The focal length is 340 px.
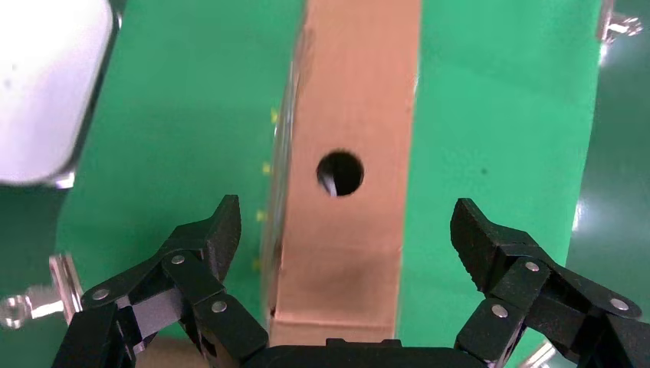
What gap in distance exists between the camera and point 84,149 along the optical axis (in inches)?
14.26

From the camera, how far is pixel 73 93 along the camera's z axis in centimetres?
36.2

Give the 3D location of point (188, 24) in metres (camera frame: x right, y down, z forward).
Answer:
(-0.160, -0.190, 0.385)

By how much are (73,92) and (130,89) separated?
58mm

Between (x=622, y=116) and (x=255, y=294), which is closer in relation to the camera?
(x=255, y=294)

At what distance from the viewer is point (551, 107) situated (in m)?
0.45

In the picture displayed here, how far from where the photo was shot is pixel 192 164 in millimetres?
372

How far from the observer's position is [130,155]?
0.37 m

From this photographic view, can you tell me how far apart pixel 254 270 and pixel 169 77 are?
0.24m

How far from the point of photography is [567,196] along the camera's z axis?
44.7 cm

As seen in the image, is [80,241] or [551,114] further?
[551,114]

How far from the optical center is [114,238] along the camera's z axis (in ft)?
1.17

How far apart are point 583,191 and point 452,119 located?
0.696ft

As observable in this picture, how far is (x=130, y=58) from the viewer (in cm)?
37.3

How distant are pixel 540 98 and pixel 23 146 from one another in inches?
24.76

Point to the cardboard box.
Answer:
[349, 160]

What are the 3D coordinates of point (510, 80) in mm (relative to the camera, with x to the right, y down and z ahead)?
(250, -145, 451)
